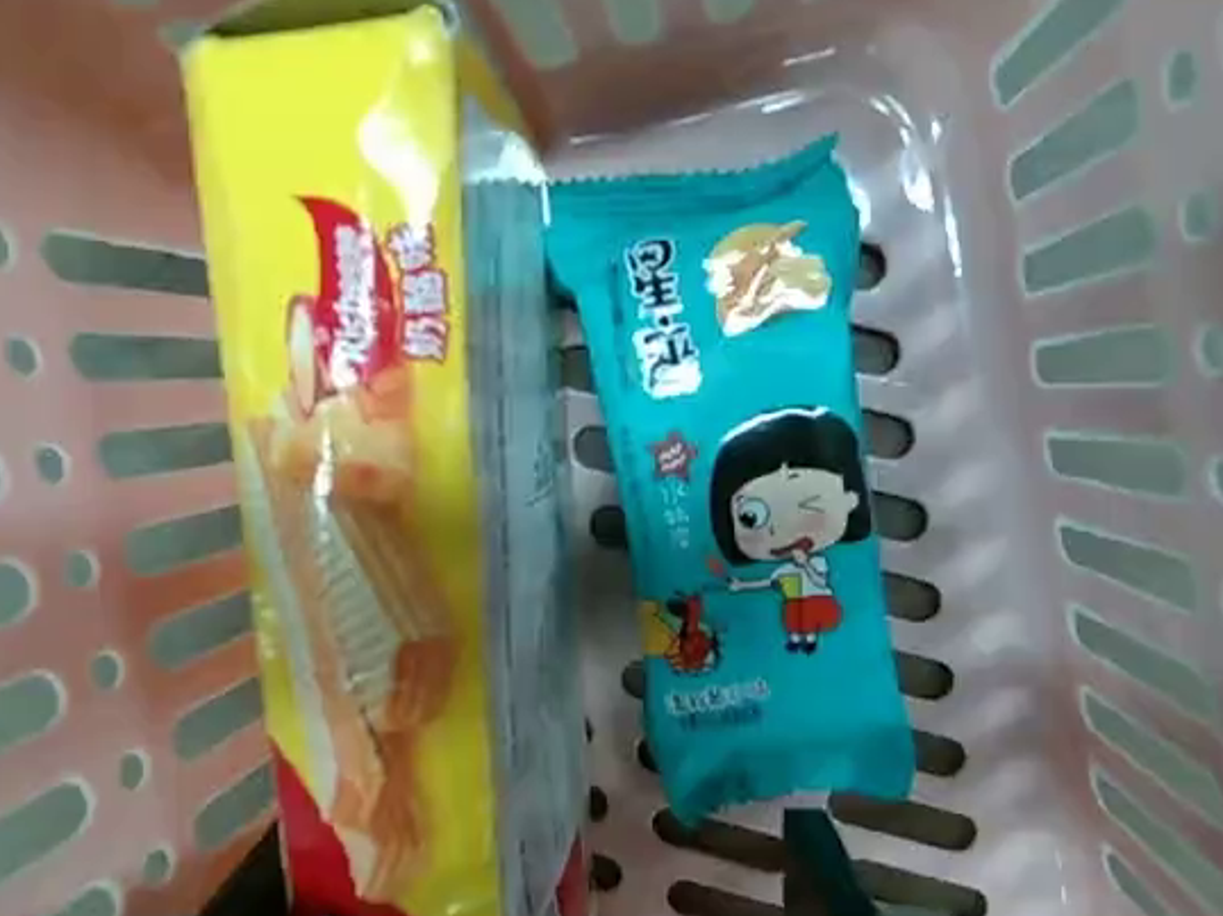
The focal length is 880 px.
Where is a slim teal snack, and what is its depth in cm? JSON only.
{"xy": [708, 280], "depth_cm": 15.5}
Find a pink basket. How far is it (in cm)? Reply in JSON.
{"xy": [1087, 151], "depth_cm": 13.2}
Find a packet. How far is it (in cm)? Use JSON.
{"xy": [410, 594], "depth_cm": 10.4}
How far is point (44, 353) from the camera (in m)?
0.134
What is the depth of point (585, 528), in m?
0.198
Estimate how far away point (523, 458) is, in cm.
13.3
